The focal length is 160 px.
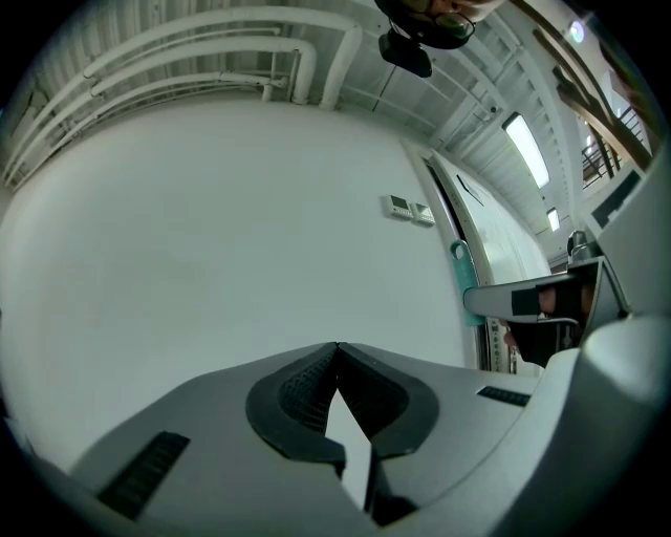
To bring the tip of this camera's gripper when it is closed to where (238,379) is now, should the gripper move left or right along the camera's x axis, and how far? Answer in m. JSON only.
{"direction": "left", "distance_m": 0.051}

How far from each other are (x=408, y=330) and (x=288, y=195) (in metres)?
0.466

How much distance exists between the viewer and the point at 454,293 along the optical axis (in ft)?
1.489

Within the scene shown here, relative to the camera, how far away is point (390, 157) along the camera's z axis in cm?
65.3

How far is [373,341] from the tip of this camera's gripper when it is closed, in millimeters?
246

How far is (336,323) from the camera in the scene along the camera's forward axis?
313 mm

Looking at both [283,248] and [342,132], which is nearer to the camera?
[283,248]

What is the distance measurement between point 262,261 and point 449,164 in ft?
3.902

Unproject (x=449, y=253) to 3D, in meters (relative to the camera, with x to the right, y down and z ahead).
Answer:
(0.421, -0.055, 0.516)

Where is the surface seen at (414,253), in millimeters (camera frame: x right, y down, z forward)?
(240, -45, 455)

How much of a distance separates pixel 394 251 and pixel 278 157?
1.558ft

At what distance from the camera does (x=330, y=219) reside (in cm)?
40.4

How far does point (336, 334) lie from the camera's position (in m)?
0.305

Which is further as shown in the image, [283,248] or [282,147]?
[282,147]

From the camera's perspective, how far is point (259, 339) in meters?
0.261

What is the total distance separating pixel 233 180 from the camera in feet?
1.196

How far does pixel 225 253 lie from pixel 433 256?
588 millimetres

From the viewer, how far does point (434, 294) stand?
42.2 cm

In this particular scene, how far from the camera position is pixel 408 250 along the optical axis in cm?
45.0

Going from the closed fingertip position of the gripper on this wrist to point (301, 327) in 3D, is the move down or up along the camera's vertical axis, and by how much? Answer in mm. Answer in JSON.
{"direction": "down", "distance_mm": 62}

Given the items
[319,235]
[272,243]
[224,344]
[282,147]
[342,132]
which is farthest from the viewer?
[342,132]

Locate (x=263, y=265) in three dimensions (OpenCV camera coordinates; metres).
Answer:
(-0.151, -0.004, 0.312)

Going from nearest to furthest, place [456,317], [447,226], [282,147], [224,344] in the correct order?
[224,344], [456,317], [282,147], [447,226]

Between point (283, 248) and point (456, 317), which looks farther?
point (456, 317)

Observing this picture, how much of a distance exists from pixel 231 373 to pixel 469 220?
87.0 centimetres

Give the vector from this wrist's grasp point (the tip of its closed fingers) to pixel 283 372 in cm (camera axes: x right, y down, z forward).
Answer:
(-3.2, -0.5, -4.6)

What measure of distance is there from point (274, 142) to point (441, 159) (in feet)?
3.042
